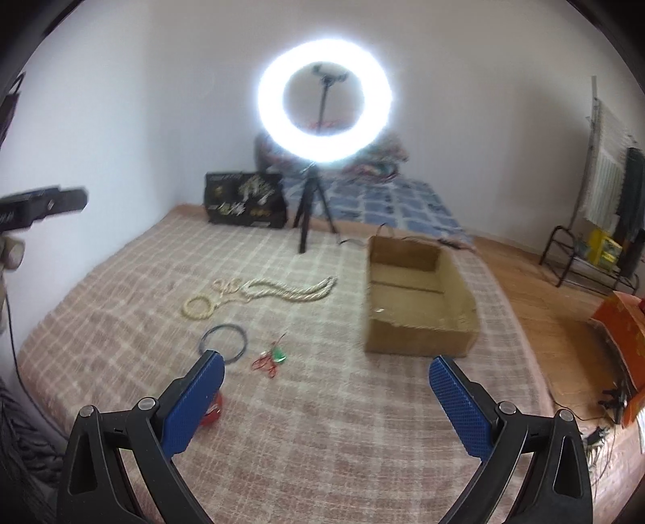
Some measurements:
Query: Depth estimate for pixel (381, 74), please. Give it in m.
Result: 0.342 m.
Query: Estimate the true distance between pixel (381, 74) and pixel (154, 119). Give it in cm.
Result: 61.5 cm.
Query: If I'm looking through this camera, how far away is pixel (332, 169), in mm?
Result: 1194 mm.
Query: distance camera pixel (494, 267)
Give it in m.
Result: 1.279 m.
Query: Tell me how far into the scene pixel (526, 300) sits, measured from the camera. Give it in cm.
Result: 102.5 cm.
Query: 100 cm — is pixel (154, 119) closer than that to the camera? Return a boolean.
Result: True
